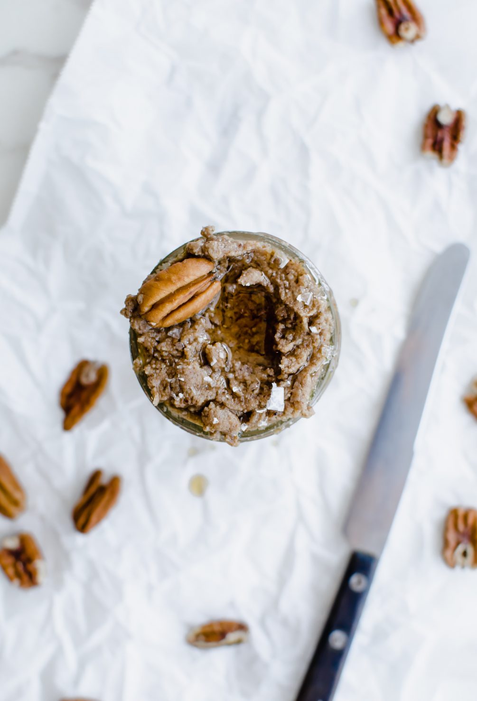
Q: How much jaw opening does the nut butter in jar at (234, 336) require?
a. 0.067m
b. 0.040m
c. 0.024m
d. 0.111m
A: a
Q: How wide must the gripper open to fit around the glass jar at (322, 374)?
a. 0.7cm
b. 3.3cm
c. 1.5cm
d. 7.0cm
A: d
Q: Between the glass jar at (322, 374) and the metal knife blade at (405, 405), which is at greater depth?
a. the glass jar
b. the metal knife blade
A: b
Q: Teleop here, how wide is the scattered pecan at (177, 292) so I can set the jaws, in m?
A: 0.017m
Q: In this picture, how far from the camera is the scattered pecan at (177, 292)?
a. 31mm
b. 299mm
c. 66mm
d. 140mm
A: b
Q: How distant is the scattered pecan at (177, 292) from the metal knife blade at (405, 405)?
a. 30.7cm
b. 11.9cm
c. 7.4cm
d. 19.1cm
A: b
